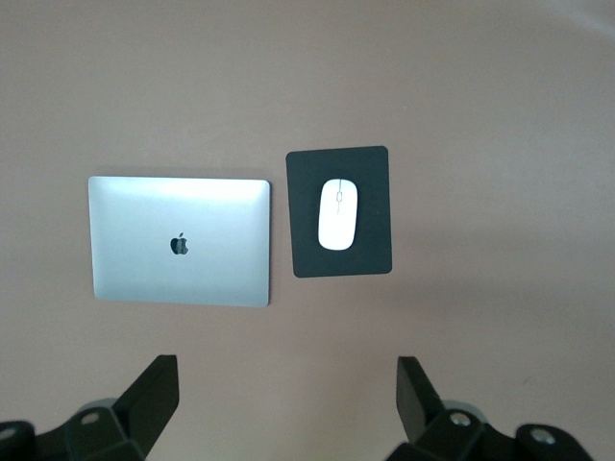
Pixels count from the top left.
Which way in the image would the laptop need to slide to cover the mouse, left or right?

Right

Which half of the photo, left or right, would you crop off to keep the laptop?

Right

